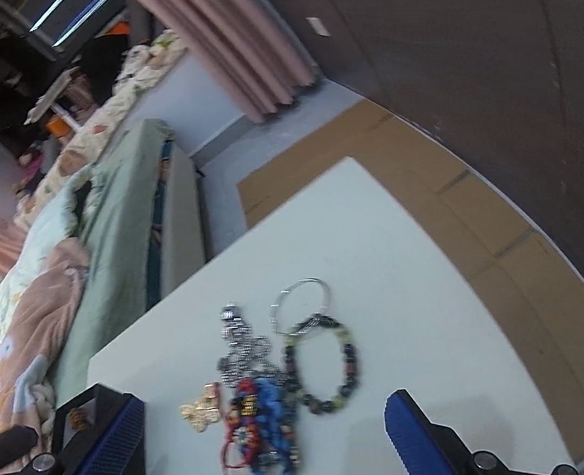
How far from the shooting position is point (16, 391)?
36.7 centimetres

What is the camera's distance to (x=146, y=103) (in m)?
1.516

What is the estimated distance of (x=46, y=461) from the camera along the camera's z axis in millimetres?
53

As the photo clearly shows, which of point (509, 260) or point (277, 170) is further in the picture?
point (277, 170)

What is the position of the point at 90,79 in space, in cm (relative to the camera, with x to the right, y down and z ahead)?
(-113.6, -100.7, 154.2)

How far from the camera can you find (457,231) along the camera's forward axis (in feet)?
2.361

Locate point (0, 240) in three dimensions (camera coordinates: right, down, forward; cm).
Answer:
(-181.4, -9.0, 149.8)

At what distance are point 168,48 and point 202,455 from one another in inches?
67.62

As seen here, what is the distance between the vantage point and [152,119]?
1.511 meters

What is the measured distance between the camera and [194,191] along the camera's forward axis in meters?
1.386

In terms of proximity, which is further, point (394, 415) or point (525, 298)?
point (525, 298)

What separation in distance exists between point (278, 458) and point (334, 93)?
1602 mm

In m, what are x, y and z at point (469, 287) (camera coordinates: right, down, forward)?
(0.111, 0.026, 0.183)

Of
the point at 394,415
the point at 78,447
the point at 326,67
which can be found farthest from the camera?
the point at 326,67

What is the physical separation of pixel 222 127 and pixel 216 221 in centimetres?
67.1

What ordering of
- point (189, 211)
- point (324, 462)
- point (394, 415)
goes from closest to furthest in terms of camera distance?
point (394, 415), point (324, 462), point (189, 211)

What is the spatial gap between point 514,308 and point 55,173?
2.111m

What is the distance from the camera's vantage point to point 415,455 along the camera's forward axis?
7.8 cm

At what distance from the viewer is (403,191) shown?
890 mm

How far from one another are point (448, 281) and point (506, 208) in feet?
2.116

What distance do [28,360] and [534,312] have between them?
38.21 inches

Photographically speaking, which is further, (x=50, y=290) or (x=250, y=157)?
(x=250, y=157)

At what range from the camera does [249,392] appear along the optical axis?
0.679ft
